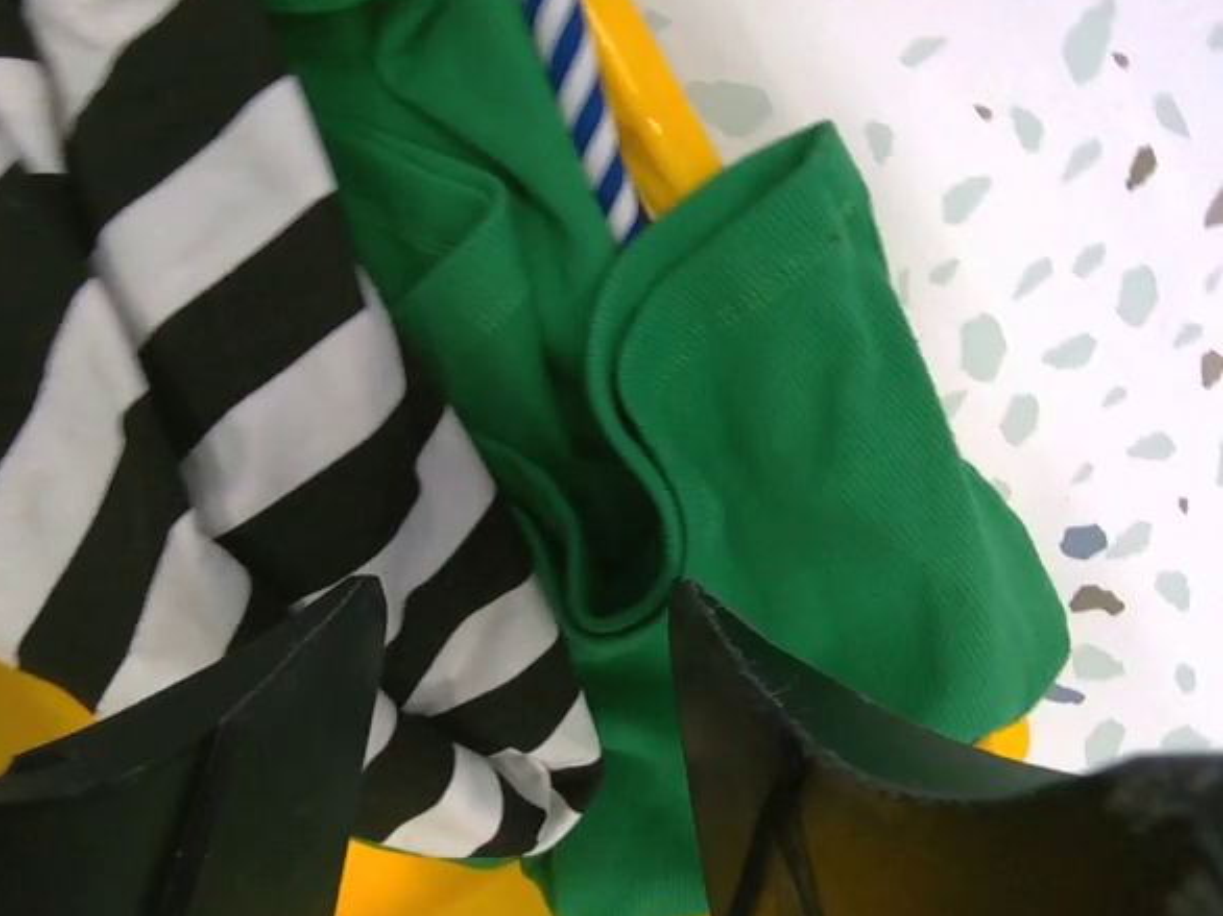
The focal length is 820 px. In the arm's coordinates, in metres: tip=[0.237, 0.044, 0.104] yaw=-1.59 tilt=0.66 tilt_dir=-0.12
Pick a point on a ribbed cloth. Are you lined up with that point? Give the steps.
Ribbed cloth: pixel (581, 97)
Going straight down, the gripper lands at: (518, 543)
Gap right in the picture ≈ 0.011 m
Gap up in the picture ≈ 0.091 m
Picture right, in the arm's axes = (cos(yaw), sin(yaw)) = (cos(-1.59), sin(-1.59)) = (-0.019, -1.000)
Picture up, in the arm's axes = (-sin(yaw), cos(yaw)) = (1.000, -0.019)
Move = gap right × picture right + gap up × picture up = 0.011 × (-0.019, -1.000) + 0.091 × (1.000, -0.019) = (0.091, -0.013) m
New position = tip + move = (0.237, 0.044) + (0.091, -0.013) = (0.328, 0.031) m
Distance to move = √(0.091² + (-0.013)²) = 0.092 m
Lined up (within 0.02 m)? 0.092 ≥ 0.02, so no
